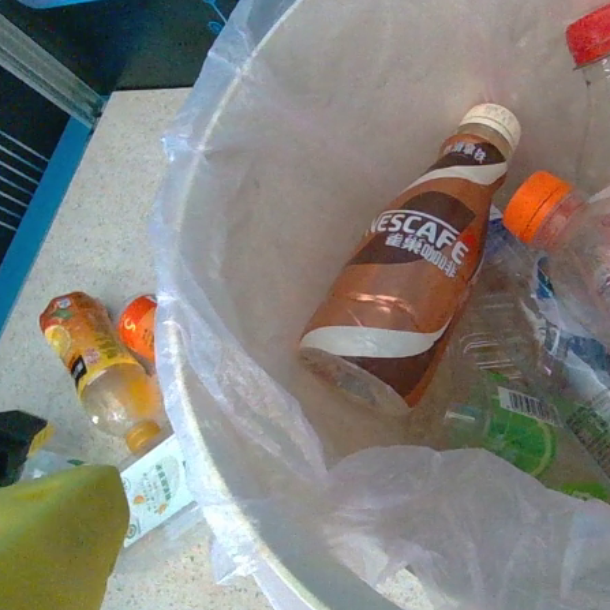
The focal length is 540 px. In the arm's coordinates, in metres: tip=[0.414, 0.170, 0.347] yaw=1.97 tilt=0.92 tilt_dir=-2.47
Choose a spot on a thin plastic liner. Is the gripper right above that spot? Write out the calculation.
Thin plastic liner: pixel (487, 505)
Going straight down, the gripper lands at: (472, 503)
Offset right in the picture ≈ 0.004 m
Offset up in the picture ≈ -0.001 m
Picture right, in the arm's axes = (cos(yaw), sin(yaw)) = (cos(1.97), sin(1.97)) = (-0.389, 0.921)
Picture up, in the arm's axes = (-sin(yaw), cos(yaw)) = (-0.921, -0.389)
Move = offset right * picture right + offset up * picture up = 0.004 * (-0.389, 0.921) + (-0.001) * (-0.921, -0.389) = (-0.001, 0.004) m
New position = tip + move = (0.414, 0.170) + (-0.001, 0.004) = (0.413, 0.174) m
Length of the move = sqrt((-0.001)^2 + 0.004^2) = 0.004 m
Lined up (within 0.02 m)? 0.004 < 0.02, so yes
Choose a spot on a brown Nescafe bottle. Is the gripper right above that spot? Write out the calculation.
Brown Nescafe bottle: pixel (414, 287)
Going straight down, the gripper lands at: (472, 503)
Offset right in the picture ≈ -0.023 m
Offset up in the picture ≈ 0.085 m
Picture right, in the arm's axes = (cos(yaw), sin(yaw)) = (cos(1.97), sin(1.97)) = (-0.389, 0.921)
Picture up, in the arm's axes = (-sin(yaw), cos(yaw)) = (-0.921, -0.389)
Move = offset right * picture right + offset up * picture up = -0.023 * (-0.389, 0.921) + 0.085 * (-0.921, -0.389) = (-0.069, -0.054) m
New position = tip + move = (0.414, 0.170) + (-0.069, -0.054) = (0.345, 0.116) m
Length of the move = sqrt((-0.069)^2 + (-0.054)^2) = 0.088 m
Lined up (within 0.02 m)? 0.088 >= 0.02, so no
